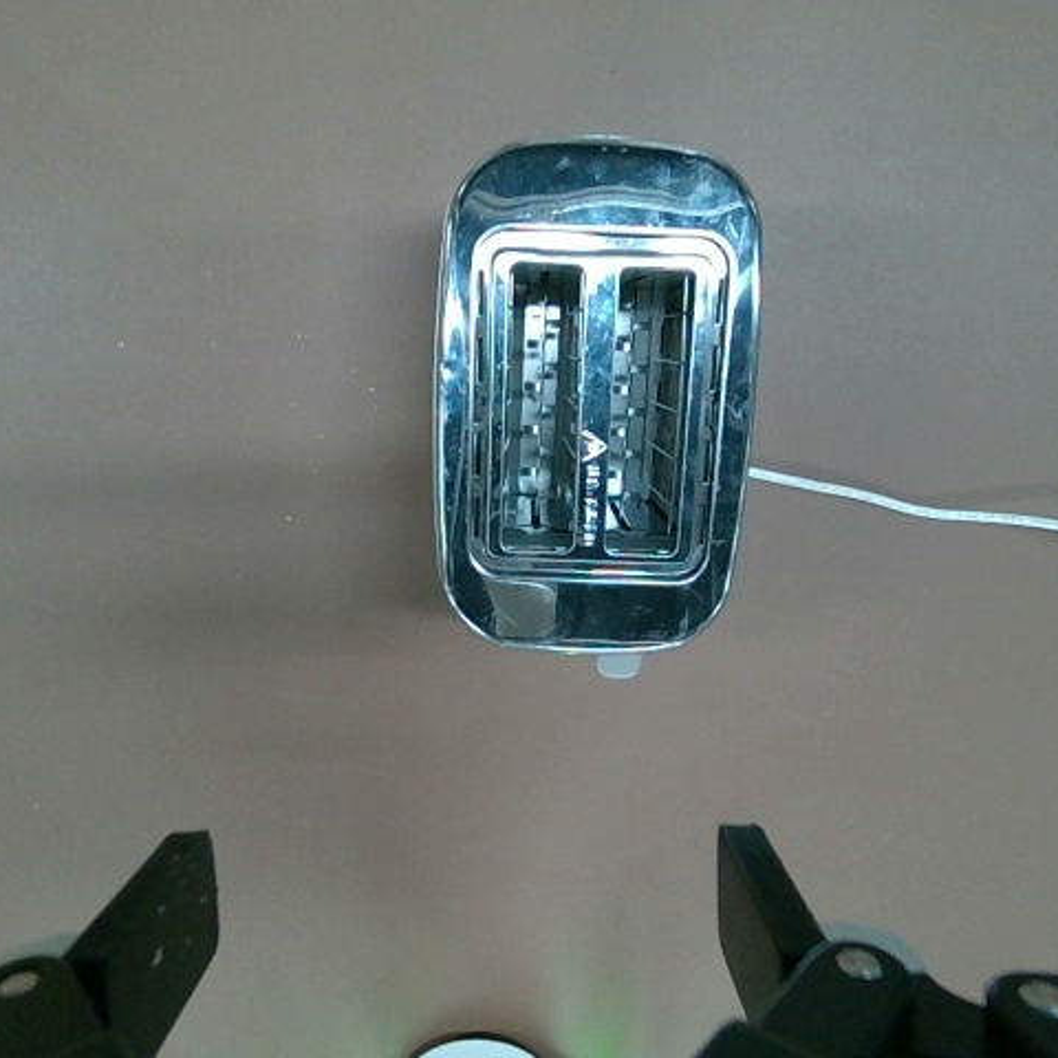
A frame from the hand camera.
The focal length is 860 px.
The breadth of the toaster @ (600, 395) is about 0.155 m.
